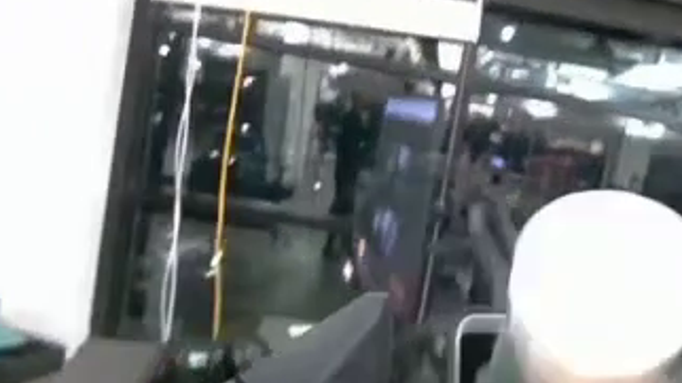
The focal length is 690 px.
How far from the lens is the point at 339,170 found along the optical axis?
373.0 cm

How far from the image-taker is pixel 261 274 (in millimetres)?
3849

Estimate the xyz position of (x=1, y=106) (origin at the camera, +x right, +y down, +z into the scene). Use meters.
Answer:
(-1.509, -0.384, 3.508)

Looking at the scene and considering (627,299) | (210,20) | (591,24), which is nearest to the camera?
(627,299)

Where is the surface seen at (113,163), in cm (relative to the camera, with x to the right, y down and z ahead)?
(-107.9, -13.3, 365.3)

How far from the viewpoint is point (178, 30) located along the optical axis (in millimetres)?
3696

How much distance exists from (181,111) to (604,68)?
2183 millimetres

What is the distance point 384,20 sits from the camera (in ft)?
11.528

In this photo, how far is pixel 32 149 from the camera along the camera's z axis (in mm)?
3544

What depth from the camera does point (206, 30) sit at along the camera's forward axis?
145.66 inches

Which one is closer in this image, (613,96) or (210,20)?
(613,96)

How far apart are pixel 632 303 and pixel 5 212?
3.824 metres

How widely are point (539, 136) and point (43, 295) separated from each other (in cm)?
254.3

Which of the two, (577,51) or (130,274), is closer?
(577,51)

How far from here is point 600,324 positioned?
0.283ft

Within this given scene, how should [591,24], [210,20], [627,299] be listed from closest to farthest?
[627,299] → [591,24] → [210,20]

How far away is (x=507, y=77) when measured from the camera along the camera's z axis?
136.10 inches

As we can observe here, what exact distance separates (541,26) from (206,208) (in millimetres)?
1985

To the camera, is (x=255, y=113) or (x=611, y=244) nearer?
(x=611, y=244)

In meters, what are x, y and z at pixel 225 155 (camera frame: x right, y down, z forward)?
(-0.573, -0.186, 3.768)

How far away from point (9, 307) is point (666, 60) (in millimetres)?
3436

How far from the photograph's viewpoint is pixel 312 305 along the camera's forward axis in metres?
3.833

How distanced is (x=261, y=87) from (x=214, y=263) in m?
0.962
